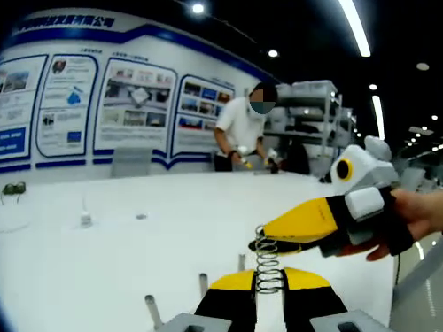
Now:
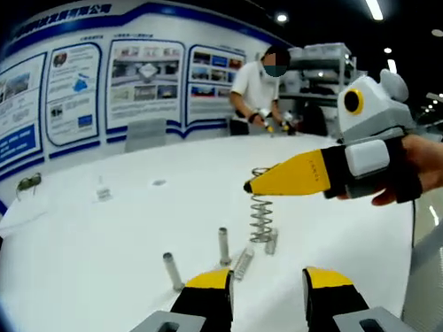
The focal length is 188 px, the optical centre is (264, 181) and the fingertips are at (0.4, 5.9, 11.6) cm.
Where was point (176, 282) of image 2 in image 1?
[157, 322]
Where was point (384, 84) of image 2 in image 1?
[370, 151]
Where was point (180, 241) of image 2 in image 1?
[160, 283]
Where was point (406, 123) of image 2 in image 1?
[391, 178]
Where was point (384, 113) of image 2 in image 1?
[371, 173]
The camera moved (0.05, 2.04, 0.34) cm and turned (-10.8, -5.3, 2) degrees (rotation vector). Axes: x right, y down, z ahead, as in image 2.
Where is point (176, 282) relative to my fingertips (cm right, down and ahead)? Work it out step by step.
In image 1: (157, 322)
Lens distortion: too large to triangulate
Depth by eye ~ 17.8 cm
Right of the camera ~ -10.1 cm
Down from the camera ~ 11.7 cm
Offset = (right, down, depth) - fingertips = (-10.1, 11.7, 17.8) - (0.4, 5.9, 11.6) = (-10.5, 5.8, 6.2) cm
Between the fingers? no
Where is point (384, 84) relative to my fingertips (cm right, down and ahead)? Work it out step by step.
In image 1: (370, 151)
Lens distortion: too large to triangulate
Depth by eye ~ 14.3 cm
Right of the camera ~ 12.3 cm
Down from the camera ~ -9.9 cm
Offset = (right, down, depth) - fingertips = (12.3, -9.9, 14.3) - (0.4, 5.9, 11.6) = (11.9, -15.8, 2.7) cm
Between the fingers? no
